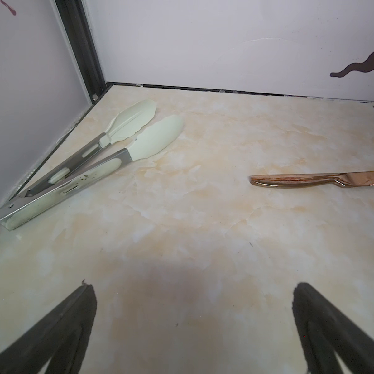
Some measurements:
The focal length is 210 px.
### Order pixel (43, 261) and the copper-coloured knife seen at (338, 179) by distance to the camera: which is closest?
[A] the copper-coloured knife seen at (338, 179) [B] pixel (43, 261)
B

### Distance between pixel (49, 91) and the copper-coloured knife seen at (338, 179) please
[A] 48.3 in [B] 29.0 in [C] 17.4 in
C

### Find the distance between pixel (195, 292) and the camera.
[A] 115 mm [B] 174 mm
B

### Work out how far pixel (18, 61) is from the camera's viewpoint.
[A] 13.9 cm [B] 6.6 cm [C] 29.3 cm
C

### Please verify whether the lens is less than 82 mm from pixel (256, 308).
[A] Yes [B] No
B

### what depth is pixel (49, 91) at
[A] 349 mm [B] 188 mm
A

